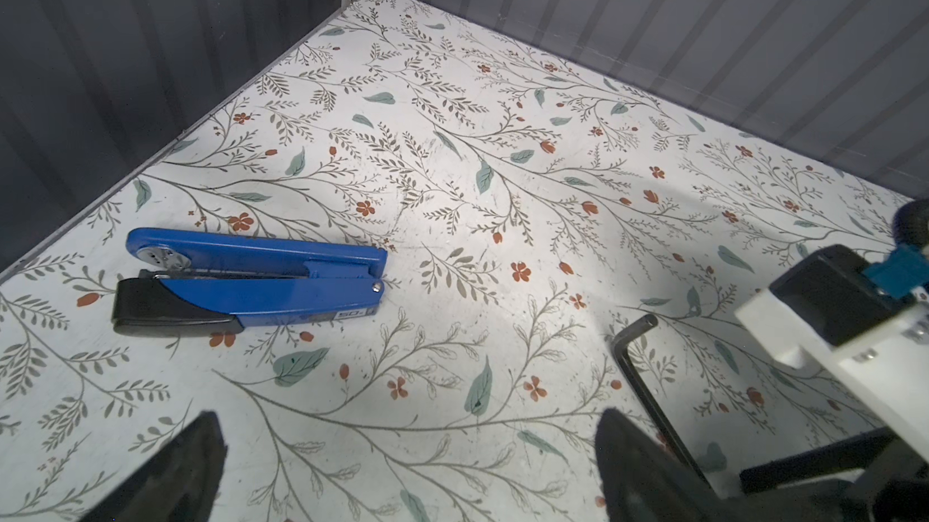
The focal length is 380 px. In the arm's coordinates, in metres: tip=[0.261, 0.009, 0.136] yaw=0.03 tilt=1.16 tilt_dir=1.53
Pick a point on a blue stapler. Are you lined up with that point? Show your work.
Blue stapler: at (254, 281)
Spot straight below the gripper: (366, 493)
Error right in the picture ≈ -0.072 m
Error up in the picture ≈ 0.092 m
Picture right, in the arm's axes = (cos(yaw), sin(yaw)) = (cos(0.03), sin(0.03)) = (1.000, 0.030)
Picture up, in the arm's axes = (-sin(yaw), cos(yaw)) = (-0.030, 1.000)
Move = error right × picture right + error up × picture up = -0.072 × (1.000, 0.030) + 0.092 × (-0.030, 1.000) = (-0.075, 0.090) m
Target = tip + move = (0.261, 0.009) + (-0.075, 0.090) = (0.186, 0.099) m
Distance to move = √((-0.075)² + 0.090²) = 0.117 m
Lined up (within 0.02 m)? 0.117 ≥ 0.02, so no
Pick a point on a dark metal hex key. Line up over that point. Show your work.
Dark metal hex key: at (648, 397)
Spot straight below the gripper: (366, 493)
Error right in the picture ≈ 0.179 m
Error up in the picture ≈ 0.048 m
Picture right, in the arm's axes = (cos(yaw), sin(yaw)) = (cos(0.03), sin(0.03)) = (1.000, 0.030)
Picture up, in the arm's axes = (-sin(yaw), cos(yaw)) = (-0.030, 1.000)
Move = error right × picture right + error up × picture up = 0.179 × (1.000, 0.030) + 0.048 × (-0.030, 1.000) = (0.178, 0.053) m
Target = tip + move = (0.261, 0.009) + (0.178, 0.053) = (0.439, 0.062) m
Distance to move = √(0.178² + 0.053²) = 0.186 m
Lined up before the move (within 0.02 m)? 0.186 ≥ 0.02, so no
